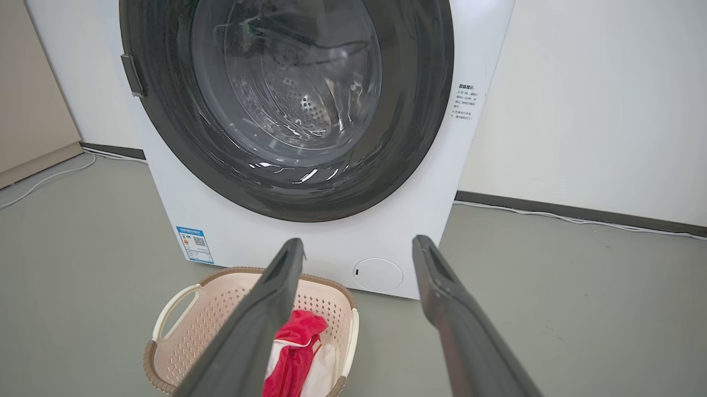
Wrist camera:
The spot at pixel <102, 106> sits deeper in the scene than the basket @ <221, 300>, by five hundred ninety millimetres.
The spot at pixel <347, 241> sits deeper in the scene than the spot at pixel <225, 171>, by seventy-nine millimetres.
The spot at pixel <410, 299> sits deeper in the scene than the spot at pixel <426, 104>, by two hundred ninety-four millimetres.
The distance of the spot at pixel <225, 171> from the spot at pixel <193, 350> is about three hundred thirty-two millimetres.
